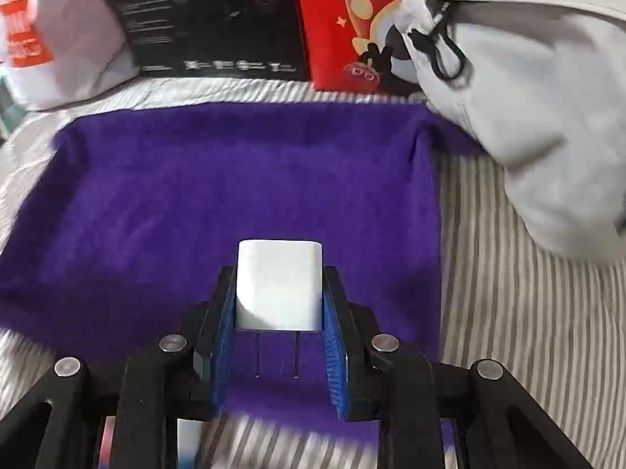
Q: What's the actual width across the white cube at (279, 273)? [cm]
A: 2.6 centimetres
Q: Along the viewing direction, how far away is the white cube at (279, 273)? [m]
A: 0.104 metres
